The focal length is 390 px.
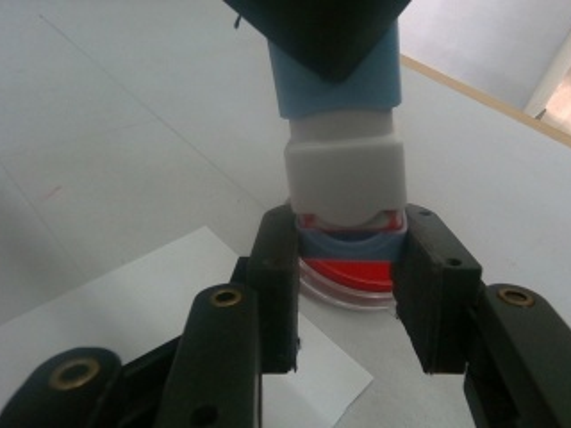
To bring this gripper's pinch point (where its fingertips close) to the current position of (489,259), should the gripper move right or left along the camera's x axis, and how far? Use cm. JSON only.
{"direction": "right", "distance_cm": 9.8}

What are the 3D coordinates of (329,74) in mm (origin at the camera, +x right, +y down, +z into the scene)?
(10, -30, 84)

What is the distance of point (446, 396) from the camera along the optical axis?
147mm

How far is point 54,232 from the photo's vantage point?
7.03 inches

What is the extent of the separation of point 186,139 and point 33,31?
18.7cm

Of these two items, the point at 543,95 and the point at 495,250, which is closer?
the point at 495,250

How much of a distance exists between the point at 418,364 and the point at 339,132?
0.391ft

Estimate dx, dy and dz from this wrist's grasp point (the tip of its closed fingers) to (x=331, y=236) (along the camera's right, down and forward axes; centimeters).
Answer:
(-0.6, -0.1, -2.5)

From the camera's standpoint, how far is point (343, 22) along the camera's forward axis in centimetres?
6.6

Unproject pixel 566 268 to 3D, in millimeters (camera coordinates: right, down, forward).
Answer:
(165, 32, 215)

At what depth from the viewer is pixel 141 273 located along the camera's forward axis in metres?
0.169

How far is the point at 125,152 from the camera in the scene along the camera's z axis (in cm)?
23.0

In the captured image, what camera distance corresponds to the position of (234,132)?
10.44 inches

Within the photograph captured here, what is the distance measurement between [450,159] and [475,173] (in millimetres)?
21

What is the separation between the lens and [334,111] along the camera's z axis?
7.6 centimetres

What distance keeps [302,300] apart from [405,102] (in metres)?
0.253

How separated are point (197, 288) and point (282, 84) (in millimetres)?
110

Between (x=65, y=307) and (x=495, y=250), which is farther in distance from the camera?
(x=495, y=250)

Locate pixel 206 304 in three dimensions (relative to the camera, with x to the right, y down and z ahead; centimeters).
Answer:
(-1.3, 1.5, 6.7)

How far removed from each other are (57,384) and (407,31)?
1843 mm

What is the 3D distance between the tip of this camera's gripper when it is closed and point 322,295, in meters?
0.069

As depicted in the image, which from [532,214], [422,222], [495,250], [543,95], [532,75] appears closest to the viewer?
[422,222]

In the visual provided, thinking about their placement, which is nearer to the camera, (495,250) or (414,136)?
(495,250)

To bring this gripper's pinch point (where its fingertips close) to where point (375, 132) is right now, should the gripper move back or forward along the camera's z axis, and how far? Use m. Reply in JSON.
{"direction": "back", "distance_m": 0.035}

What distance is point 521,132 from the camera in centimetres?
34.5

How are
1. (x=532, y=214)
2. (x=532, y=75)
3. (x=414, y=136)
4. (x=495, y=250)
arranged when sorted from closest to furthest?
(x=495, y=250) → (x=532, y=214) → (x=414, y=136) → (x=532, y=75)

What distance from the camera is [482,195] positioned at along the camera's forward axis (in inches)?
10.15
